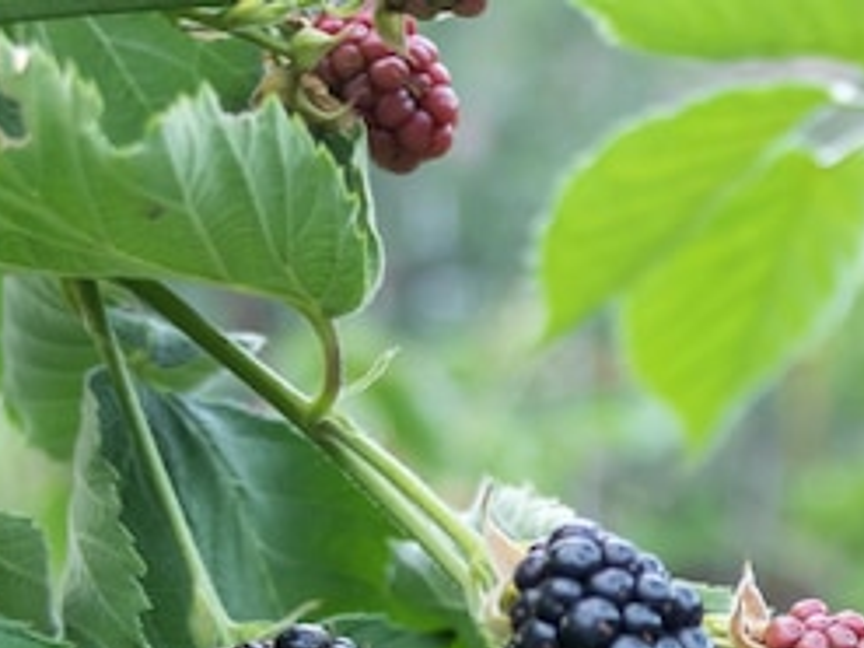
[request] Please tell me the depth of the green stem at 152,464 as seen from the camera. I need it in cm.
[reply] 37.4 centimeters
[request] what is distance between the surface at 288,166 and the green stem at 152,464
I need it in cm.
[reply] 4.5 centimeters
[request] How far away does the surface at 313,36 sit from the point where this was shot (cm)?
[reply] 36.6 centimeters
[request] Determine whether the surface at 323,260 is located at a distance greater than 70 centimeters from the camera. (Y/N)
[reply] N
[request] How far does the camera sit from the surface at 288,166 (cm)?
[reply] 34.1 centimeters
[request] Q: distance between the surface at 313,36 and the surface at 323,260 (cm)?
[reply] 3.1 centimeters
[request] Camera distance of the surface at 582,611 (cm)?
[reply] 32.4 centimeters
